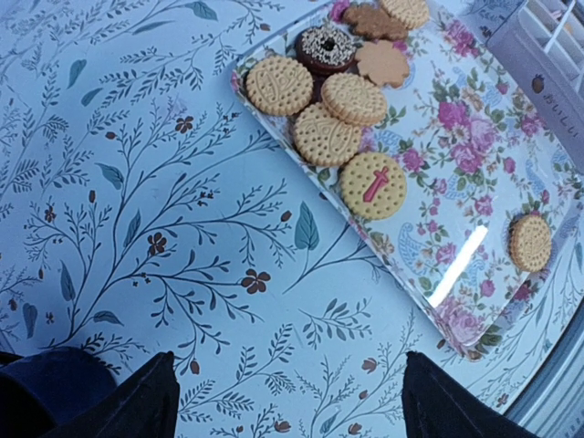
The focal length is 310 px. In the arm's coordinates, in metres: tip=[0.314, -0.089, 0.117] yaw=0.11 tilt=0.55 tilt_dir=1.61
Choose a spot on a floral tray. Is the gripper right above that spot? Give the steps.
Floral tray: at (484, 163)
Where the gripper would land: (283, 307)
Error right in the picture ≈ 0.166 m
Error up in the picture ≈ 0.105 m
Picture right, in the arm's axes = (cos(yaw), sin(yaw)) = (cos(0.11), sin(0.11)) = (0.994, 0.110)
Picture up, in the arm's axes = (-sin(yaw), cos(yaw)) = (-0.110, 0.994)
Move = error right * picture right + error up * picture up = 0.166 * (0.994, 0.110) + 0.105 * (-0.110, 0.994) = (0.153, 0.123) m
Target = tip + move = (0.314, -0.089) + (0.153, 0.123) = (0.467, 0.034) m
Distance to move = sqrt(0.153^2 + 0.123^2) = 0.196 m
Lined up (within 0.02 m)? 0.196 >= 0.02, so no
